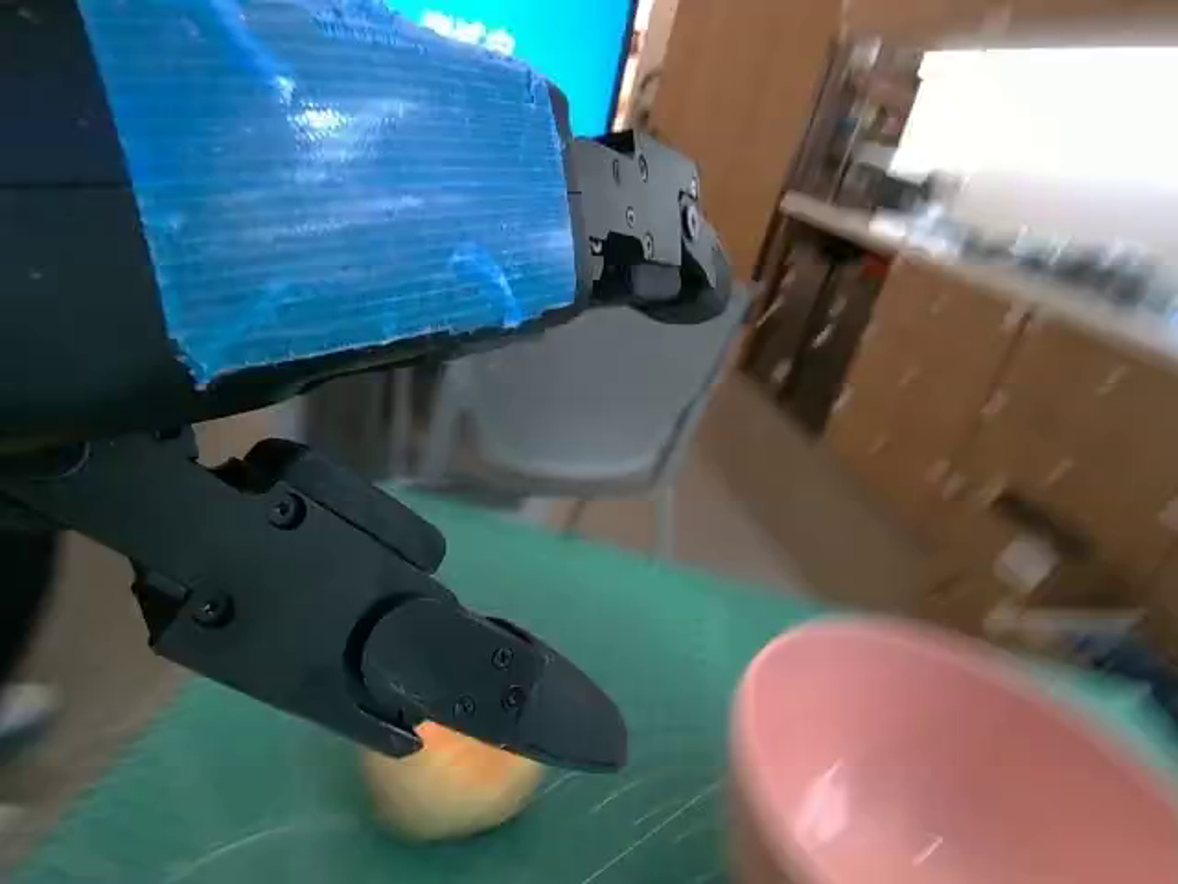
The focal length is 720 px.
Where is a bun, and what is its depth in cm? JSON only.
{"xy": [451, 783], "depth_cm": 28.4}
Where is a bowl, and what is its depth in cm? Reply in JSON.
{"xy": [958, 756], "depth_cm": 35.2}
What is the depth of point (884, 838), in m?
0.343
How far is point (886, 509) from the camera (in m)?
2.162
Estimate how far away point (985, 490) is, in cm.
183.8
